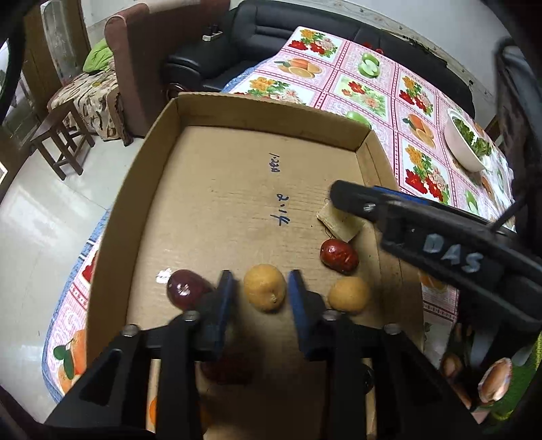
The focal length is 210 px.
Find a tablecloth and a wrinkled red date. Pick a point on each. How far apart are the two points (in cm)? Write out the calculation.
Tablecloth: pixel (372, 88), depth ~ 29.4 cm
Wrinkled red date: pixel (339, 255), depth ~ 13.4 cm
Gap in the image plane ~ 32.0 cm
Depth gap = 29.4 - 13.4 = 16.0 cm
Total distance = sqrt(gap in the image plane**2 + depth gap**2) = sqrt(32.0**2 + 16.0**2) = 35.8 cm
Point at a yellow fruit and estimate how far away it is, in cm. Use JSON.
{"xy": [265, 291], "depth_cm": 11.6}
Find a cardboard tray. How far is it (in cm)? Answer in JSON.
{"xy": [209, 189], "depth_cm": 16.2}
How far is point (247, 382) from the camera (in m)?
0.104
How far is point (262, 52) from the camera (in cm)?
100.6
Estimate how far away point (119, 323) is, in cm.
10.2
